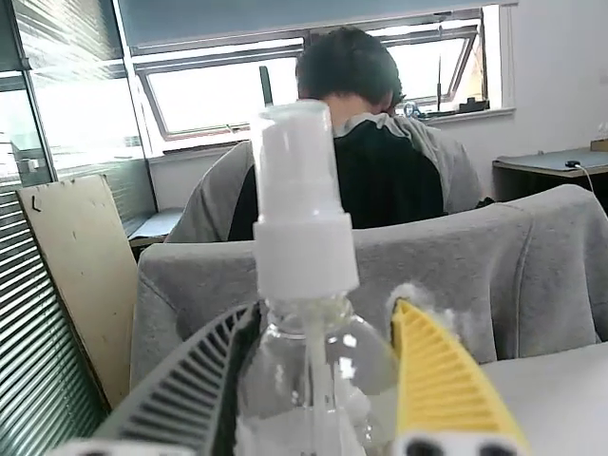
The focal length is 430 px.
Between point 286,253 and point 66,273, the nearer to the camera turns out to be point 286,253.
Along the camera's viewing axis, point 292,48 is 2.30 metres out.
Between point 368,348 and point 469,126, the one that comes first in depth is point 368,348.
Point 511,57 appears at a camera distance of 2.63 metres.
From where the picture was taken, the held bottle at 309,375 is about 0.12 metres away.
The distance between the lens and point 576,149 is 2.65 metres.
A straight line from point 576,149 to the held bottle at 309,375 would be 3.08 metres long.
